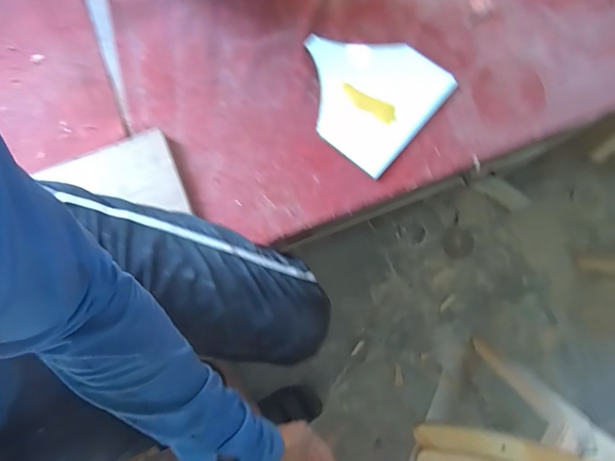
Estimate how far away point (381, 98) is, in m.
0.550
